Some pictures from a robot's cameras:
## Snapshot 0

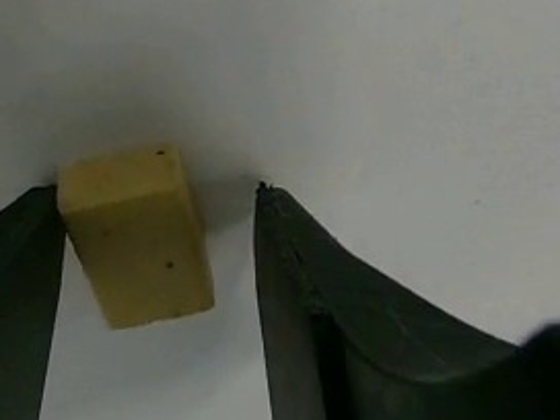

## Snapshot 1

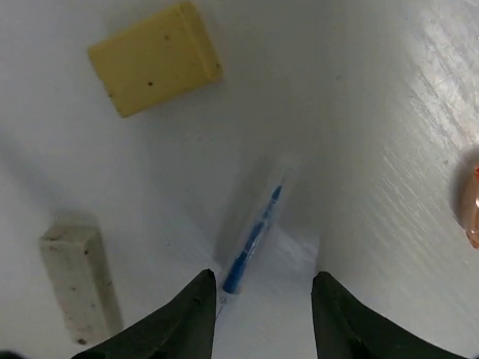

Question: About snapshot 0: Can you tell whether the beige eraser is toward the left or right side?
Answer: Left

